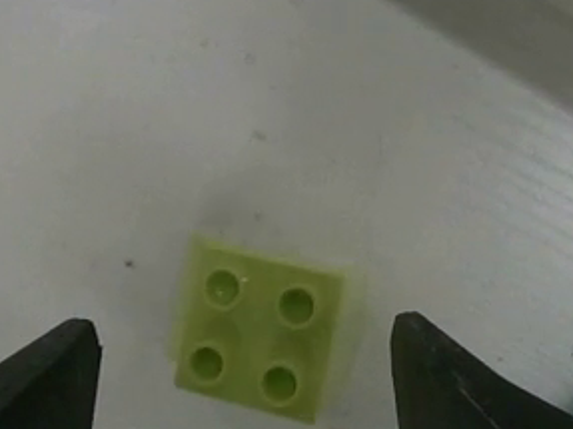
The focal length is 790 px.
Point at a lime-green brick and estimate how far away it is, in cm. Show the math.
Location: (256, 344)
Endpoints: (182, 311), (339, 350)
Size in the image = √((339 − 182)² + (350 − 311)²) = 162 px
Physical size ≈ 3.3 cm
Distance from the camera = focal length × physical size / size in the image = 790 × 3.3 / 162 = 16.1 cm
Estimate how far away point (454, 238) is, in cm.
19.1
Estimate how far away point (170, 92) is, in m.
0.210
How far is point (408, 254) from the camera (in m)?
0.193
